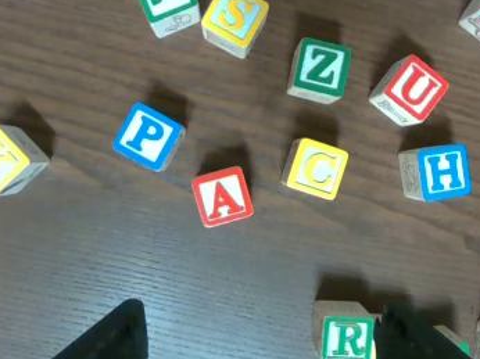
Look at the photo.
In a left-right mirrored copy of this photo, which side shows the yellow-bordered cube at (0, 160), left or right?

Right

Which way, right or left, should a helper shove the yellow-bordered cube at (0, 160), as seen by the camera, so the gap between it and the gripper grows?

Left

